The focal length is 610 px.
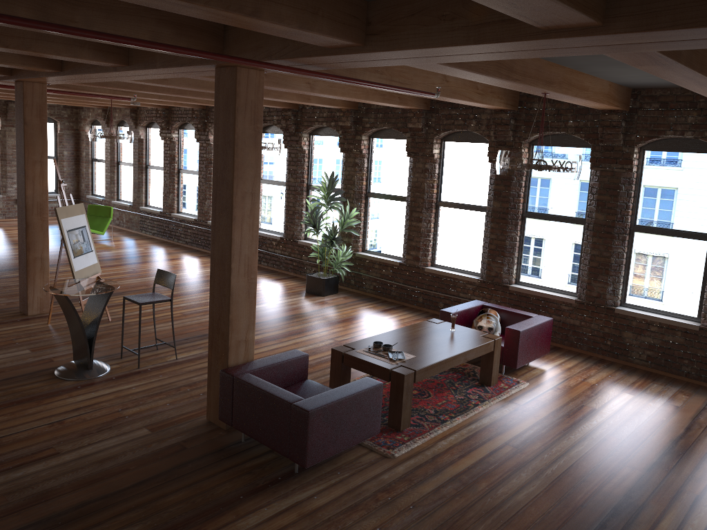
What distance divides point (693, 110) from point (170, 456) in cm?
652

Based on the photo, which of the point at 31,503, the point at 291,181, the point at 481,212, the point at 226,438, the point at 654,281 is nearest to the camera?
the point at 31,503

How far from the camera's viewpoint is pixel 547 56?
3.52m

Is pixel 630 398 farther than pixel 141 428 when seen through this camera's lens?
Yes

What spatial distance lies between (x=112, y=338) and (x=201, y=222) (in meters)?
6.36

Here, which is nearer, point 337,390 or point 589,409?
point 337,390

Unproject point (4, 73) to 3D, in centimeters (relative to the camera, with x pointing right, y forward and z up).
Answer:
(-433, 759, 203)

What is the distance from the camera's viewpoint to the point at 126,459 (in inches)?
187

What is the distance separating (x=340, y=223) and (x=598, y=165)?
13.6ft

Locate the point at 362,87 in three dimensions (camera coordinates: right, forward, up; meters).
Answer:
(0.11, 8.14, 1.98)

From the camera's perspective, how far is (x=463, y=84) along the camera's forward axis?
7.29 meters

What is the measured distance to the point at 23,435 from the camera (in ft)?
16.5

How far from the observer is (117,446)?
194 inches

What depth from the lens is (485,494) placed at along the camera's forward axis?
4.55 metres

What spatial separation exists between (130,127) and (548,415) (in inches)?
503

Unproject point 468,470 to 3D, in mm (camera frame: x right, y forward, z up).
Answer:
(919, 4887, -1867)

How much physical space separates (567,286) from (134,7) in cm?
642

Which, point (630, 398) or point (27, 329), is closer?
point (630, 398)

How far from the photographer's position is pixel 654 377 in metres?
7.26

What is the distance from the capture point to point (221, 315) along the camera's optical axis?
17.1 feet

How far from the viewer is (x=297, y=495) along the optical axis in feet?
14.4

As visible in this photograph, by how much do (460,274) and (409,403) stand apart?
13.3 feet

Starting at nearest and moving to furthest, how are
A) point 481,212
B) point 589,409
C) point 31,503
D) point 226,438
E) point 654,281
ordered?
point 31,503
point 226,438
point 589,409
point 654,281
point 481,212
